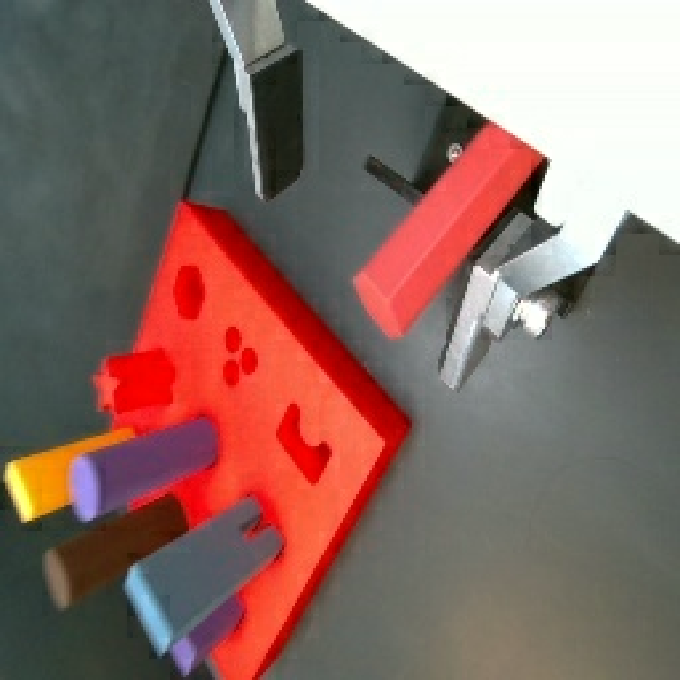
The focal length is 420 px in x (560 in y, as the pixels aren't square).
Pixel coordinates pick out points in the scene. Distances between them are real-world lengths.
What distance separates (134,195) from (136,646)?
345mm

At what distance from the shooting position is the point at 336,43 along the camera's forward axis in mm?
323

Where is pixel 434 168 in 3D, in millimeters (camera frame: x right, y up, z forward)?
(70, 89, 282)

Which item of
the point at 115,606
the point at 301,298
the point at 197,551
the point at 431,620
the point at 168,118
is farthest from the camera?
the point at 115,606

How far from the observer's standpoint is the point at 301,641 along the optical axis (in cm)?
37.2

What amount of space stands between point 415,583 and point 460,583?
0.034 metres

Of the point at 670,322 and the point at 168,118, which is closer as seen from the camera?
the point at 670,322

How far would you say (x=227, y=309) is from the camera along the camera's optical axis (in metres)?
0.328

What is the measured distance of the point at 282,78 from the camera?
0.123m

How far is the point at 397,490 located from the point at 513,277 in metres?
0.237

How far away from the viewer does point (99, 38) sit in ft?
1.144

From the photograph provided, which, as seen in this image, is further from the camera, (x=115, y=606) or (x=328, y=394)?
(x=115, y=606)

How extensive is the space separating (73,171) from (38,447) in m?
0.248

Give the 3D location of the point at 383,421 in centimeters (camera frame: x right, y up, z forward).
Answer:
(3.5, -4.0, 28.5)

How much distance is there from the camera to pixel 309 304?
0.348 metres

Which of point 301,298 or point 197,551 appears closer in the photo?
point 197,551

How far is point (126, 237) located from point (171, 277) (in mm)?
91

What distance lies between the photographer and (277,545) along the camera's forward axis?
1.012 feet

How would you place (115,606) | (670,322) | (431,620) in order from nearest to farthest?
1. (670,322)
2. (431,620)
3. (115,606)

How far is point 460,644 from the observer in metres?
0.298

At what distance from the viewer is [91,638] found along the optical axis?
41.6 centimetres

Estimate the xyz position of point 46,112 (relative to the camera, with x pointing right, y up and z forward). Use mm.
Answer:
(-249, 151, 360)

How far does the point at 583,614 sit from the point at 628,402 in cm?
10.4
